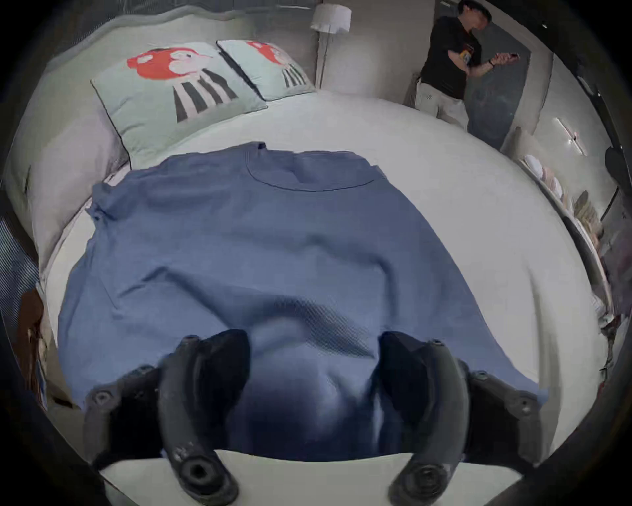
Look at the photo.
quick check: the point at [382, 332] or the point at [203, 143] closer to cam? Answer in a sentence. Answer: The closer one is the point at [382, 332].
Need the closer of the point at [403, 316] and the point at [458, 224] to the camera. Answer in a sentence. Answer: The point at [403, 316] sits closer.
Depth to the point at [294, 180], please. Tell me briefly. Answer: Roughly 22.5 centimetres from the viewpoint.
At what distance from the camera does the point at [406, 283] appear? Tell me briefly. Answer: Approximately 14.6 centimetres.
Tell me the distance from the camera to the point at [190, 268]. Answer in a sentence. Answer: It's roughly 14.0 centimetres from the lens.
How far apart are the point at [458, 224] and the point at [403, 316] in real space, point to point? Tell me briefly. Answer: Looks like 13.0 centimetres.
